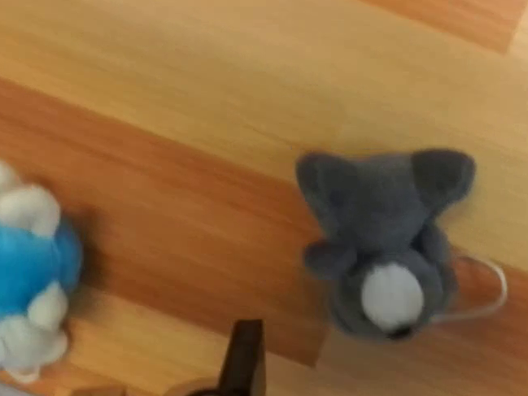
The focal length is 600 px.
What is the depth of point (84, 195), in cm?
21.5
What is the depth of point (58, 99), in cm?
20.5
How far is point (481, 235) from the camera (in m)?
0.207
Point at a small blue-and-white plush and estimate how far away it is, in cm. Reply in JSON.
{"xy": [5, 265], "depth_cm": 18.7}
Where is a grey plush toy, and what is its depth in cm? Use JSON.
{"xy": [381, 209], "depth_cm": 17.9}
